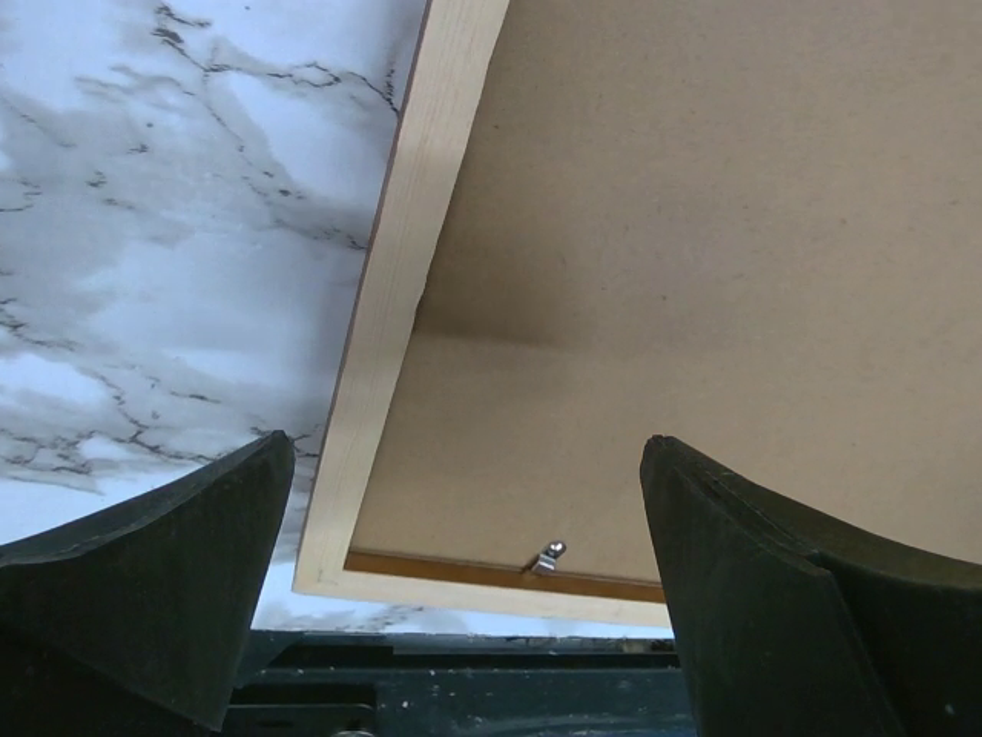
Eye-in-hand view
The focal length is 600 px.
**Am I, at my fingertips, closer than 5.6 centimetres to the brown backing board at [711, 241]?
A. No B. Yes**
A

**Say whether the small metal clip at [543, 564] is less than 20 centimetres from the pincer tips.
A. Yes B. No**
A

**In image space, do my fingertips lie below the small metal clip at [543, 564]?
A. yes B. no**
B

